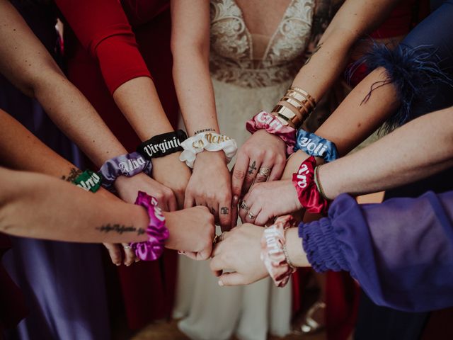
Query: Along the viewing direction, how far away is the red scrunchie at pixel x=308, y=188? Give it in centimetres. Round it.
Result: 86 centimetres
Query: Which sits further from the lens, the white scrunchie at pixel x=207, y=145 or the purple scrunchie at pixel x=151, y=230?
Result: the white scrunchie
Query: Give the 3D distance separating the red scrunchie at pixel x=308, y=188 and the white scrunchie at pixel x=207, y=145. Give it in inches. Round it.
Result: 7 inches
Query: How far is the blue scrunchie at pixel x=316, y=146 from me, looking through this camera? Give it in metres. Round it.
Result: 0.92 metres
